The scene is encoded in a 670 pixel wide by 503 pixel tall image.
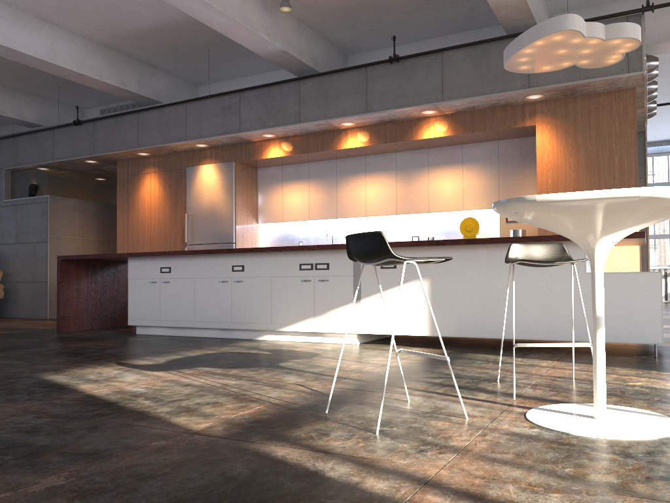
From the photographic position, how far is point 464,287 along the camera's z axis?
5069 mm

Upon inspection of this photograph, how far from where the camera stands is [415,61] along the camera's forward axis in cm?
706

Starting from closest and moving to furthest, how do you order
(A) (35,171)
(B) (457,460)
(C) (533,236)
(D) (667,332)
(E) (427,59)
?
1. (B) (457,460)
2. (C) (533,236)
3. (D) (667,332)
4. (E) (427,59)
5. (A) (35,171)

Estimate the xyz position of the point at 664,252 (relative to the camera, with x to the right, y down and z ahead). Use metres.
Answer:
(7.61, -0.29, 14.48)

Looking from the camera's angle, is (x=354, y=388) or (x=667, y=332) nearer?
(x=354, y=388)

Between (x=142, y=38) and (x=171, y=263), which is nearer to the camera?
(x=171, y=263)

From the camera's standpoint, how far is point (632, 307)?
447cm

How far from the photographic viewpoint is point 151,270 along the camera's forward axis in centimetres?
674

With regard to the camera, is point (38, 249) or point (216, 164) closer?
point (216, 164)

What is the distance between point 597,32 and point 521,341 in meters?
2.86

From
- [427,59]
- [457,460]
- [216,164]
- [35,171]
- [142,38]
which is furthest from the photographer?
[35,171]

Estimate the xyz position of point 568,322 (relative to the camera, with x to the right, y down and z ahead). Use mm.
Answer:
(1686, 471, 4683)

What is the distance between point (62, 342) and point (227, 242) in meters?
3.26

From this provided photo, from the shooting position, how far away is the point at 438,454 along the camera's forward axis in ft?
6.71

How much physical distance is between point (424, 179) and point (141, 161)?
4.93m

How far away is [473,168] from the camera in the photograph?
25.5ft

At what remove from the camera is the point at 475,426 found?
244 centimetres

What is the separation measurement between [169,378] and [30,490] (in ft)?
6.49

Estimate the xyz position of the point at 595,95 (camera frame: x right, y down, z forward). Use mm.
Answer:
(2676, -1919, 6590)

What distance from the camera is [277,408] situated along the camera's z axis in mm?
2815

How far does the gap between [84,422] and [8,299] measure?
945 centimetres

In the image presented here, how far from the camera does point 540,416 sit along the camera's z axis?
101 inches

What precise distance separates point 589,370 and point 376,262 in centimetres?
210
